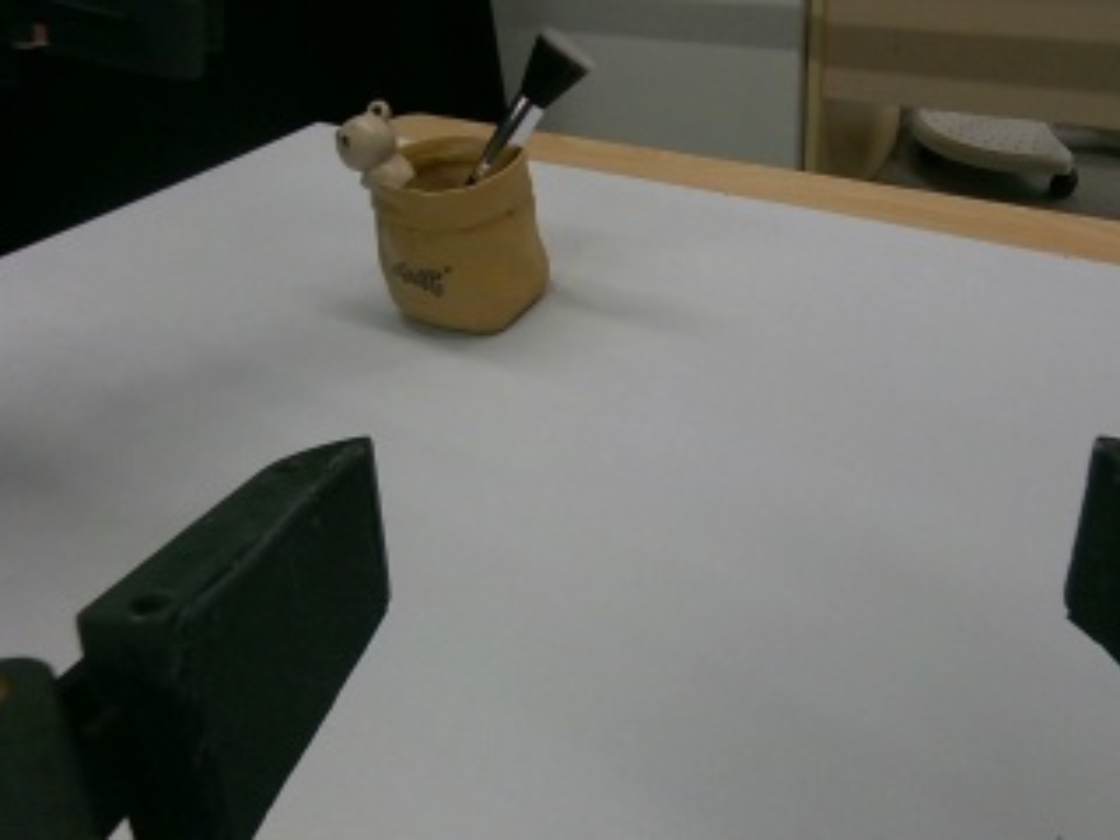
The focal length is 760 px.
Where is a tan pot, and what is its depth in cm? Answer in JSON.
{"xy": [463, 264], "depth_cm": 35.7}
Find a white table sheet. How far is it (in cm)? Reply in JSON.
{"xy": [733, 481], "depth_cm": 29.2}
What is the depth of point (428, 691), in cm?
23.3
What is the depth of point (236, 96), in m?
1.110
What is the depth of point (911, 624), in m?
0.238
